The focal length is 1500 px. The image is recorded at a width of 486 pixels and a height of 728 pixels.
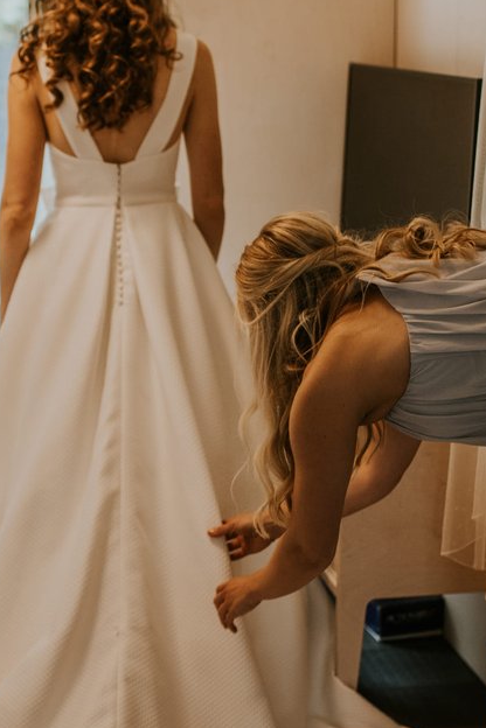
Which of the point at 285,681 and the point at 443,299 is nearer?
the point at 443,299

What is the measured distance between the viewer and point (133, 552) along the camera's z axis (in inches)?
111

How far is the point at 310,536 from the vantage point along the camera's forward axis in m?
2.37

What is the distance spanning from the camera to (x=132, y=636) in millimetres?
2710

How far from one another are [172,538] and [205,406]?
12.6 inches

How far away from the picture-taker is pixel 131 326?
3.03 metres

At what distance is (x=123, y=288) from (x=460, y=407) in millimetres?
1026

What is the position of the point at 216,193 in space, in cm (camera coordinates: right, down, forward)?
(-6, -38, 334)

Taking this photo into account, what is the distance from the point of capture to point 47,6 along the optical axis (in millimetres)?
3093

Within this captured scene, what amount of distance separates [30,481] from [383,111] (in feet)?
5.09

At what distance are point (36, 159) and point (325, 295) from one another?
1.14 metres

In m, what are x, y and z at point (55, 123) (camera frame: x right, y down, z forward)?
(-0.39, -0.50, 3.14)

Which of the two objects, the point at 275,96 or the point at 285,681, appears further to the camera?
the point at 275,96

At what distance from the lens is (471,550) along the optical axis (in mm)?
3281

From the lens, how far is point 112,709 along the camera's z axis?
2.61 m

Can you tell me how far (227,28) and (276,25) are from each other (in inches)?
5.6

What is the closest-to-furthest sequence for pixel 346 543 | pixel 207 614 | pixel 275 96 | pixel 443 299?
pixel 443 299 < pixel 207 614 < pixel 346 543 < pixel 275 96

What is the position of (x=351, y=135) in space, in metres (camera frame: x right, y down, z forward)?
(0.30, -0.63, 4.24)

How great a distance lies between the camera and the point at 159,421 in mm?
2969

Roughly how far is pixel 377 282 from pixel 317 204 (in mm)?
2277

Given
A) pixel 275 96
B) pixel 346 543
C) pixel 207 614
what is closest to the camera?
pixel 207 614

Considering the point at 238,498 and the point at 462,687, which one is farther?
the point at 462,687

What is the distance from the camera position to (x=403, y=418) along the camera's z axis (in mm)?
2281
